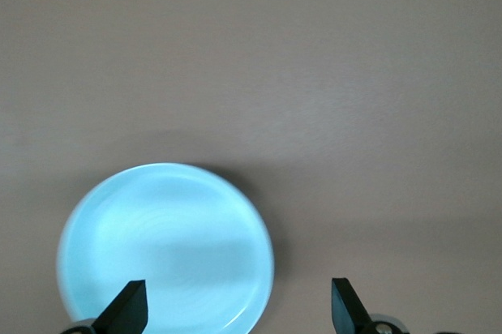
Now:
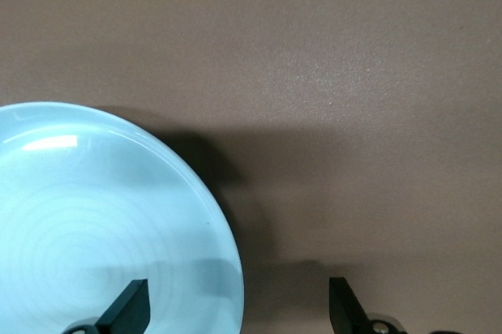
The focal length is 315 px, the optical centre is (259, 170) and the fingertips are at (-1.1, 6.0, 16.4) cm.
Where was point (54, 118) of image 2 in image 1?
[148, 172]
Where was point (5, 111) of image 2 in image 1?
[120, 175]
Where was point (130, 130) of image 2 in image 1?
[197, 175]
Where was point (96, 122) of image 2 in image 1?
[173, 171]
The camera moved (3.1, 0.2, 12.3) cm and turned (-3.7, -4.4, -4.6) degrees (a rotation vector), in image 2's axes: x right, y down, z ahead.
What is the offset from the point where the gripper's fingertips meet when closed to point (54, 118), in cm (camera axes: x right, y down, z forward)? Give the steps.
In image 1: (148, 172)
Lens distortion: small
Corrected for the turn = (148, 172) rotated by (3.7, 4.4, 4.6) degrees = (175, 144)
Disparity in x = 175 - 54 = 121 px
Pixels from centre = 175 - 259 = -84 px
Depth = (focal length × move right - pixels from centre × move ahead) / disparity = (315 × 3.1 - (-84) × 12.3) / 121 = (976.5 - (-1033.2)) / 121 = 2009.7 / 121 = 16.6 cm
Right of the camera ≈ -11.0 cm
Down from the camera ≈ -2.8 cm
From the fingertips = (right, down, depth) - fingertips = (-11.0, -2.8, 16.6) - (-1.1, 6.0, 16.4) = (-9.9, -8.8, 0.2) cm
Is that point where the fingertips would close? no
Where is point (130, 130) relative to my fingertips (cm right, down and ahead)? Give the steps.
In image 1: (197, 175)
Lens distortion: small
Corrected for the turn = (197, 175) rotated by (3.7, 4.4, 4.6) degrees = (222, 151)
Disparity in x = 222 - 130 = 92 px
Pixels from centre = 222 - 259 = -37 px
Depth = (focal length × move right - pixels from centre × move ahead) / disparity = (315 × 3.1 - (-37) × 12.3) / 92 = (976.5 - (-455.1)) / 92 = 1431.6 / 92 = 15.6 cm
Right of the camera = (x - centre x) × depth / focal length = (130 - 259) × 15.6 / 315 = -6.4 cm
Down from the camera = (y - centre y) × depth / focal length = (130 - 170) × 15.6 / 315 = -2.0 cm
From the fingertips = (right, down, depth) - fingertips = (-6.4, -2.0, 15.6) - (-1.1, 6.0, 16.4) = (-5.3, -8.0, -0.8) cm
Is that point where the fingertips would close? no
